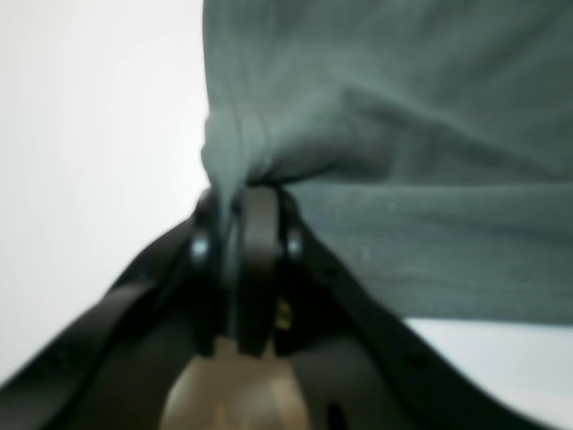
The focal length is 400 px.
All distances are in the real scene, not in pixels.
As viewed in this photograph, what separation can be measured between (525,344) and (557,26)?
0.401ft

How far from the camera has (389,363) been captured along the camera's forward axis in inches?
2.55

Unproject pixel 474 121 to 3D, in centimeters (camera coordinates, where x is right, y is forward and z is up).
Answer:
(7.1, 16.6, 3.6)

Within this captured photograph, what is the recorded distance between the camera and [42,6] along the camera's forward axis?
0.20 meters

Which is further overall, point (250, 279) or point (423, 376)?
point (250, 279)

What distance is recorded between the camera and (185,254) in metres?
0.09

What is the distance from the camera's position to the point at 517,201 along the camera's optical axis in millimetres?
161

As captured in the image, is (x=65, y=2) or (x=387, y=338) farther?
(x=65, y=2)

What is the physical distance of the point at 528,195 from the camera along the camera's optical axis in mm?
161

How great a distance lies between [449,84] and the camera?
0.17 meters

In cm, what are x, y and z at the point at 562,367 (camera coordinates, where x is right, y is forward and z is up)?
(10.8, 16.7, -6.0)

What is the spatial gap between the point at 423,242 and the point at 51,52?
196mm

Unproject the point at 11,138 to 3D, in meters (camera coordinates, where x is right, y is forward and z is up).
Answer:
(-0.140, 0.193, 0.039)

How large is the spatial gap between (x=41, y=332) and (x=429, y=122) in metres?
0.20

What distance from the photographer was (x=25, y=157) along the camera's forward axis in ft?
0.63

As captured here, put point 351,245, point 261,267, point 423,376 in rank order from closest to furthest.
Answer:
1. point 423,376
2. point 261,267
3. point 351,245

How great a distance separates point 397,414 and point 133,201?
15.9 centimetres

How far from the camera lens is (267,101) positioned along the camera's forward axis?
0.17m

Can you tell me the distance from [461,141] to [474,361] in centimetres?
8.5

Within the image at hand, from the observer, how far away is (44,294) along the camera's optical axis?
0.19 metres

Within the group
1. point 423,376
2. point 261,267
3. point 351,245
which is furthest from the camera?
point 351,245

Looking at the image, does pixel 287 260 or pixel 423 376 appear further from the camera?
pixel 287 260

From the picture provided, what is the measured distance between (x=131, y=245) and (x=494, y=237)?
15.3 centimetres
